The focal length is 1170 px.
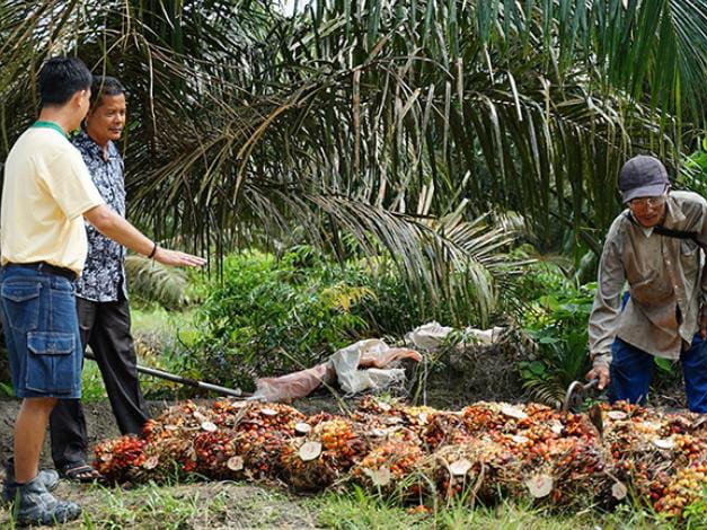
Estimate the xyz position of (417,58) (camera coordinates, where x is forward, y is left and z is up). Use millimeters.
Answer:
(5180, -285, 918)

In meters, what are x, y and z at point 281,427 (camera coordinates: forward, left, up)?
(4.34, 0.27, -0.61)

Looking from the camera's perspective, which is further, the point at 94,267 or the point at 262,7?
the point at 262,7

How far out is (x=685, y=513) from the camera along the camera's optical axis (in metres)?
3.32

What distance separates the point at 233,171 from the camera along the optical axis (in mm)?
5430

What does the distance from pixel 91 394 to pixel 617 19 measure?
4907mm

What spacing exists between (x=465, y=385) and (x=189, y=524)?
349 cm

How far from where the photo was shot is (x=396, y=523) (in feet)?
11.4

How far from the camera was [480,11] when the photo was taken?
13.9 ft

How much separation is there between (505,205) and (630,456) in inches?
89.5

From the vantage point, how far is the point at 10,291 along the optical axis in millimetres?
3690

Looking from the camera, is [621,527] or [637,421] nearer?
[621,527]

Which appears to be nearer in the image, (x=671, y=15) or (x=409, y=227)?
(x=671, y=15)

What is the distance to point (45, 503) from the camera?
3703mm

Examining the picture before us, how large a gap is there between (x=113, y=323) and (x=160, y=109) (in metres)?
1.12

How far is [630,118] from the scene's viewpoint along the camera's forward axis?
5476 millimetres

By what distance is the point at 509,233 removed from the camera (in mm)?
7120

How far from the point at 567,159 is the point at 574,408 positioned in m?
1.27

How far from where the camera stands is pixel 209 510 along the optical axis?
3658mm

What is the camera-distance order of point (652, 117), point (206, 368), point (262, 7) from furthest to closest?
point (206, 368), point (262, 7), point (652, 117)

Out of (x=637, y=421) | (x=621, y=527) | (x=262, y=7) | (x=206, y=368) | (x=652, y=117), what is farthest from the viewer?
(x=206, y=368)

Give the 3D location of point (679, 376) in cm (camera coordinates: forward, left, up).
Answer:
(651, -181, -62)

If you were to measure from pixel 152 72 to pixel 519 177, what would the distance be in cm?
275
